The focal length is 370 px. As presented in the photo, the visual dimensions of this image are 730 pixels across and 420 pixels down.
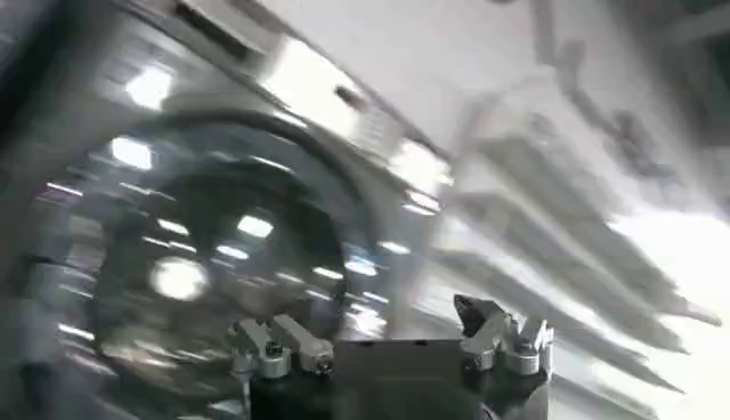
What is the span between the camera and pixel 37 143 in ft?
1.683

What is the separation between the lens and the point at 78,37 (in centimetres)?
52.6

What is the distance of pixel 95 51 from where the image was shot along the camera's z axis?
21.24 inches
